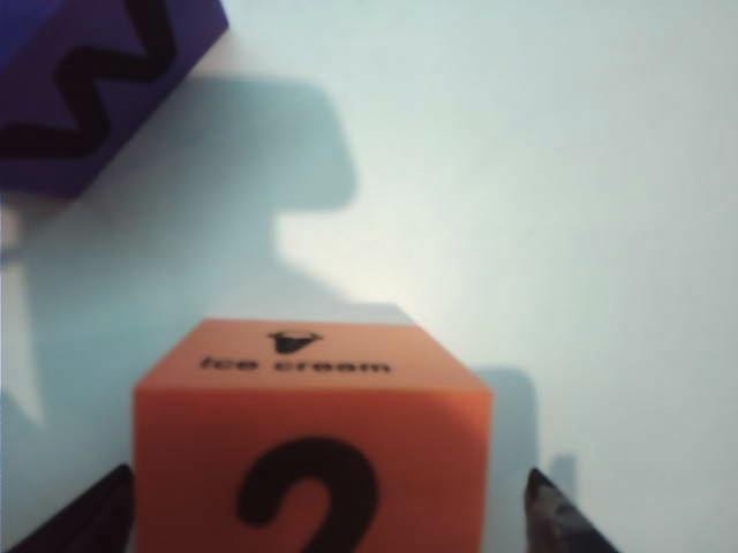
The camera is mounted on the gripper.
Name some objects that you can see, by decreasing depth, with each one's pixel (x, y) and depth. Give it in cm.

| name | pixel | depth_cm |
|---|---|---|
| purple cube | [78, 78] | 7.9 |
| orange cube | [251, 437] | 7.0 |

